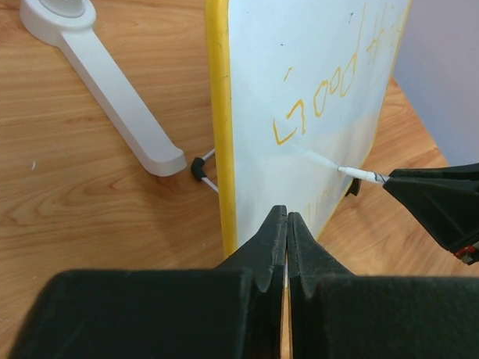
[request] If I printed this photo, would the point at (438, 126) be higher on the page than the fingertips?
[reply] Yes.
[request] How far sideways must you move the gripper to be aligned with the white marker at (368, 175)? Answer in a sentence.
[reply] The horizontal offset in the image from the tool tip to the white marker at (368, 175) is 7.6 centimetres right.
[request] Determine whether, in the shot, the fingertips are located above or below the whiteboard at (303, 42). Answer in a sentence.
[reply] In the shot, the fingertips are below the whiteboard at (303, 42).
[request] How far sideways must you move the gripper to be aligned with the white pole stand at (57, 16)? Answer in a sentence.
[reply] The horizontal offset in the image from the tool tip to the white pole stand at (57, 16) is 20.7 centimetres left.
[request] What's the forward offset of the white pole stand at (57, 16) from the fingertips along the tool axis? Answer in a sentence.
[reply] Projected onto the approach axis, the distance from the fingertips to the white pole stand at (57, 16) comes to 21.0 centimetres.
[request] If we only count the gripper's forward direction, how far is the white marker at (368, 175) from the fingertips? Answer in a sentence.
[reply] Along the gripper's pointing direction, the white marker at (368, 175) lies ahead of the fingertips by 12.8 centimetres.
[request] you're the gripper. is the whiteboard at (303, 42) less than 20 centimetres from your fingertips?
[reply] Yes
